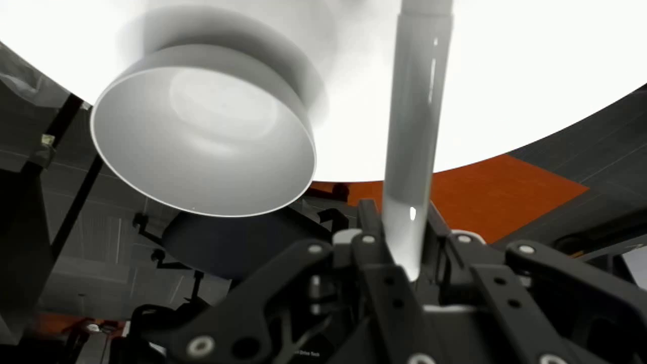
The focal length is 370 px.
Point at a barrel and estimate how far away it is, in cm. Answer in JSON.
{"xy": [417, 101], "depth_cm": 13.0}
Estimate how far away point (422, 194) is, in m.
0.144
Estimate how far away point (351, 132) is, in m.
0.374
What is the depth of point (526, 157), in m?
1.624
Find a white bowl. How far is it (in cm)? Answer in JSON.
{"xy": [202, 141], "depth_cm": 36.8}
